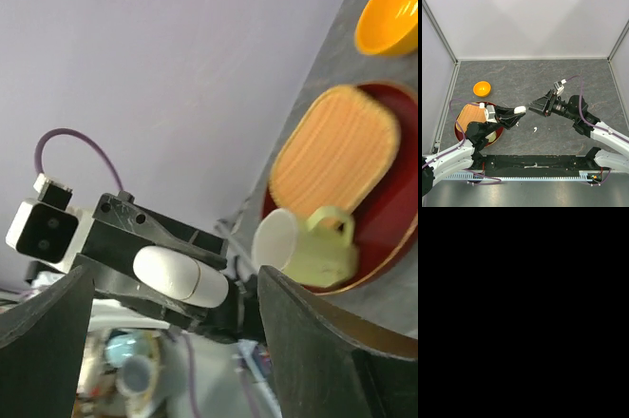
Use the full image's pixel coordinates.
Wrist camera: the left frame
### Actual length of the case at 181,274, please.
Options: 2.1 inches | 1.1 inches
2.1 inches

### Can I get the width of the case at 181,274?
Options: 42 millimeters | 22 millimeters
22 millimeters

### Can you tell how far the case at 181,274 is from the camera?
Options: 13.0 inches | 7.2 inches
7.2 inches

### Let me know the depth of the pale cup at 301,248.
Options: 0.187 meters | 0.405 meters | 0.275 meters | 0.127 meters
0.405 meters

